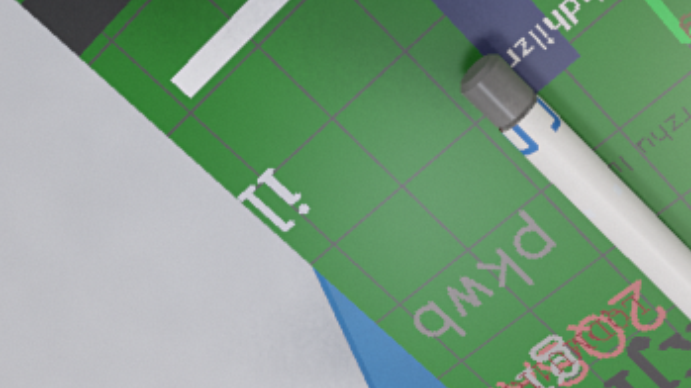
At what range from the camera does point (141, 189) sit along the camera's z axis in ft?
3.14

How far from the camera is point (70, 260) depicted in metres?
1.00

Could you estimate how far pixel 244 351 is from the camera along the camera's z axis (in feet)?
3.37

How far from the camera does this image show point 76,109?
0.93m

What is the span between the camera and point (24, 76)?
0.92 m

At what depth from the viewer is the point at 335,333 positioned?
1.01 meters

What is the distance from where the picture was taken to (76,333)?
3.409ft
